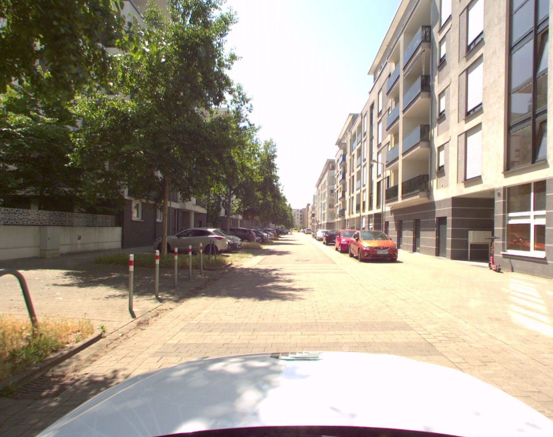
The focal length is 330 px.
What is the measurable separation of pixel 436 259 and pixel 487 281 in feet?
23.4

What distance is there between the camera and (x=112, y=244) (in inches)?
760

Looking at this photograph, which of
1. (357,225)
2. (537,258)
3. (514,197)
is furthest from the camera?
(357,225)

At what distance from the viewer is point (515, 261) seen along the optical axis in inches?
423

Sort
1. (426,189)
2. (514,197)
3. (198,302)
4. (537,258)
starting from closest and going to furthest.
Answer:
(198,302) → (537,258) → (514,197) → (426,189)

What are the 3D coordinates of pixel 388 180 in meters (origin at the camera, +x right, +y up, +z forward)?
(9.44, 3.12, 27.08)

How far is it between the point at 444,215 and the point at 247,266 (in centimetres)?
1036

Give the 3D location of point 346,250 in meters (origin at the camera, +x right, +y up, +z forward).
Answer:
(4.40, -1.98, 20.11)

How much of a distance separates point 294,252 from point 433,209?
8.97 meters

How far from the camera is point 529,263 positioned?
1006cm

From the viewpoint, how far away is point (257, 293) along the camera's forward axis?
7813 mm

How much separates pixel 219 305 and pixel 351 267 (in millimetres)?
7516

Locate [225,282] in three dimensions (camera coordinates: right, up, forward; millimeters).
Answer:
(-1486, -1851, 9595)

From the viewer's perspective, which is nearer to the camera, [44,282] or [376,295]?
[376,295]

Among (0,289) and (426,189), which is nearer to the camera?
(0,289)

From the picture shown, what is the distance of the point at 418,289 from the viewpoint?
787 centimetres

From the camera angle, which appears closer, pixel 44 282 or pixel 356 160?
pixel 44 282

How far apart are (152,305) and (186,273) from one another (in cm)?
443

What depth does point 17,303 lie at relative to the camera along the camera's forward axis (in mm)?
6407

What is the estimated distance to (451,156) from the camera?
51.3 feet

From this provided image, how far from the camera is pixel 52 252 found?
14.3 meters

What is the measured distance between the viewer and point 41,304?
21.1 feet

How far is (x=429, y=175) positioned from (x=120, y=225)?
1844cm
